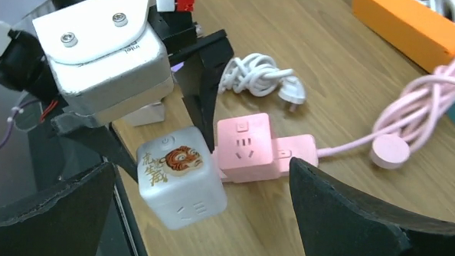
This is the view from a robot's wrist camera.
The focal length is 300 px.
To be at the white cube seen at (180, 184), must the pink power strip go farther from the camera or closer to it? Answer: Closer.
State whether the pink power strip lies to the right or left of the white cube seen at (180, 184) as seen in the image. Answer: Right.
